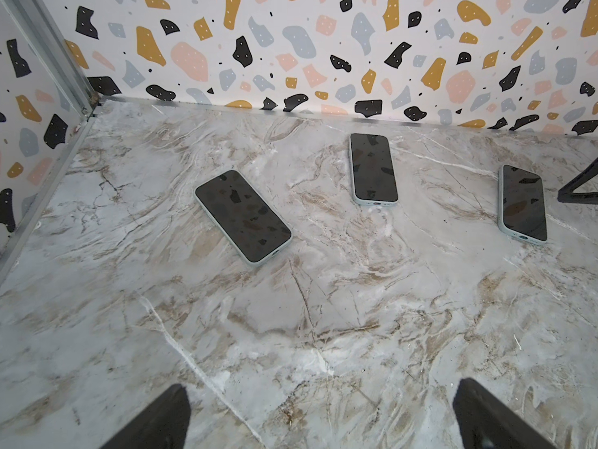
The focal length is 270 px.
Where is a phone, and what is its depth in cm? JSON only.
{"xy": [257, 231], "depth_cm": 37.1}
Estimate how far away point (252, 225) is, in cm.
37.4
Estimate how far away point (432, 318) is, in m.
0.349
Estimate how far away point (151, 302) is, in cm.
31.9
